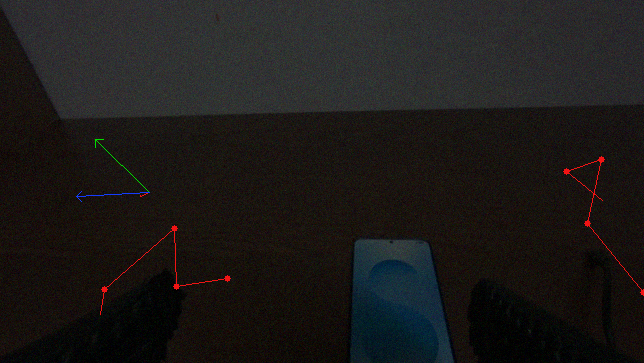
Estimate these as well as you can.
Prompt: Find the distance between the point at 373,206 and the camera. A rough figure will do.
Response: 385 millimetres

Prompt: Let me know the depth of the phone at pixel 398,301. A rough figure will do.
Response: 269 millimetres

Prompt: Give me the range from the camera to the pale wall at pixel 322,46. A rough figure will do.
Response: 553 millimetres

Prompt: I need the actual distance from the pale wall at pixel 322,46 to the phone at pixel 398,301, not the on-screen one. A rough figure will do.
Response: 433 millimetres

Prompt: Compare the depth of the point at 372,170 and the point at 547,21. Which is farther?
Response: the point at 547,21

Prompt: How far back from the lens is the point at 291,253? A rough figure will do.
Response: 330 millimetres

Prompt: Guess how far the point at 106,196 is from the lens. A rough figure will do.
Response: 426 millimetres

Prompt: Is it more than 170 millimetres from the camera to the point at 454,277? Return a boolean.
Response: true

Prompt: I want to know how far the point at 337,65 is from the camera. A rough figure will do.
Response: 569 millimetres

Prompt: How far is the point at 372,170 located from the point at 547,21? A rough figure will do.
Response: 382 millimetres

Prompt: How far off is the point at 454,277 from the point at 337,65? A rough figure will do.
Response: 404 millimetres

